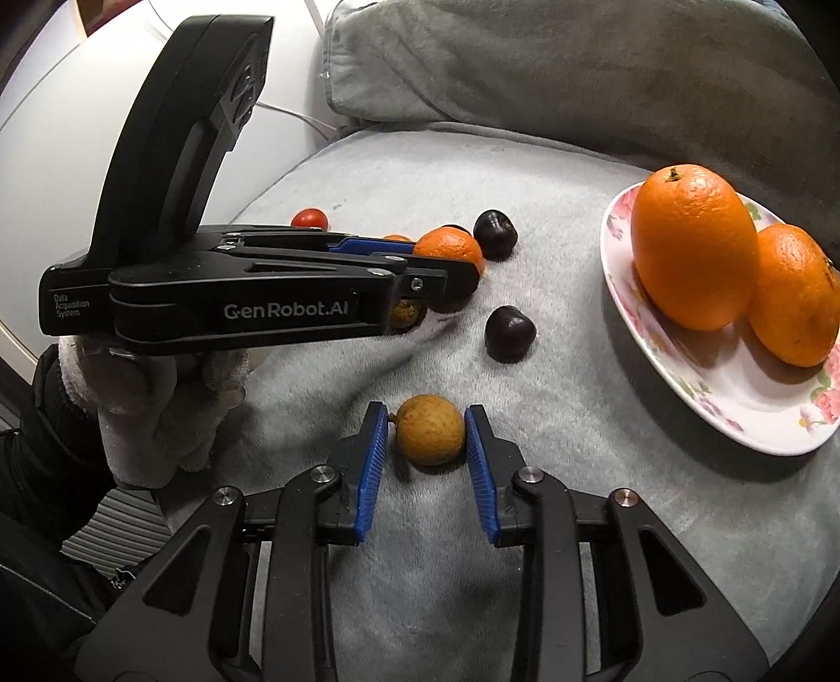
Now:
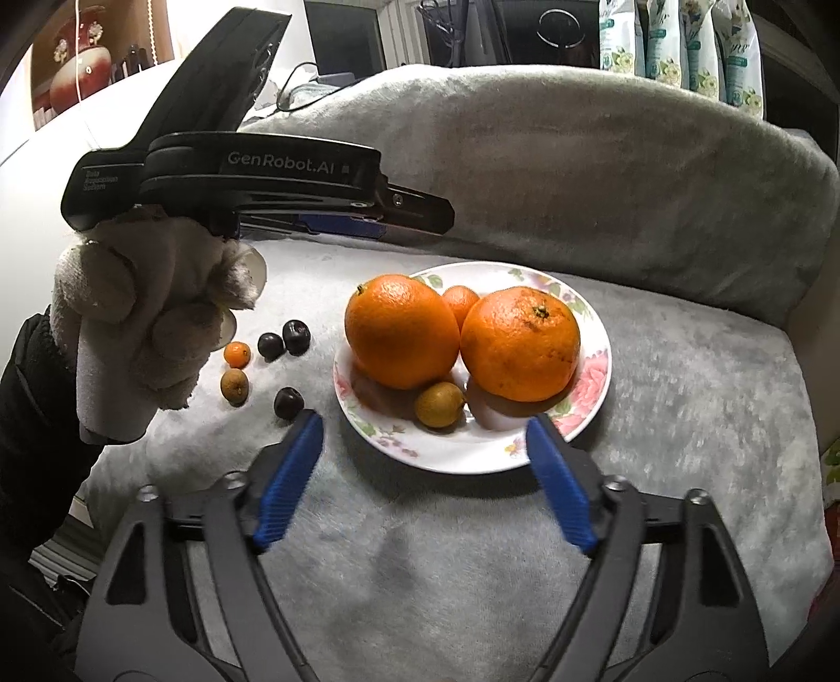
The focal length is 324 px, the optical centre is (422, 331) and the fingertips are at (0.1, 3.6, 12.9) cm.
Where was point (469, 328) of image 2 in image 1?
[772, 264]
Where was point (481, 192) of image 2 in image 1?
[706, 110]
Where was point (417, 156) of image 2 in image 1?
[636, 47]
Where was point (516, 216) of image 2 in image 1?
[735, 147]
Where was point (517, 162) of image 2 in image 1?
[747, 89]
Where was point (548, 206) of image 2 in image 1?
[768, 147]
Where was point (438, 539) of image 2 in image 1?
[724, 540]
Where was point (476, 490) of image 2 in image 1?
[756, 472]
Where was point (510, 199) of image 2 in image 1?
[734, 126]
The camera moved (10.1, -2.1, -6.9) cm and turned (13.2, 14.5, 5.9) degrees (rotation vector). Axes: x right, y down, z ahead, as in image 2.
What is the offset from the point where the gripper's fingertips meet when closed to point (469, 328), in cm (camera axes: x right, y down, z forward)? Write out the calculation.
Match in image 1: (772, 264)
Lens distortion: too large to triangulate
Estimated depth ≈ 18.5 cm
Right of the camera = (x − centre x) × depth ÷ focal length = (469 − 422) × 18.5 ÷ 324 = 2.7 cm
Down from the camera = (y − centre y) × depth ÷ focal length = (328 − 331) × 18.5 ÷ 324 = -0.2 cm
Offset = (right, down, depth) − fingertips = (2.7, -0.2, 18.5) − (0.1, 3.6, 12.9) = (2.6, -3.8, 5.6) cm
Is that point where the fingertips would close? no
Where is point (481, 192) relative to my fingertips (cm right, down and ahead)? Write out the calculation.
Match in image 1: (706, 110)
Lens distortion: too large to triangulate
Estimated depth ≈ 28.0 cm
Right of the camera ≈ 5.6 cm
Down from the camera ≈ -13.0 cm
Offset = (right, down, depth) − fingertips = (5.6, -13.0, 28.0) − (0.1, 3.6, 12.9) = (5.5, -16.6, 15.1) cm
Is that point where the fingertips would close? no
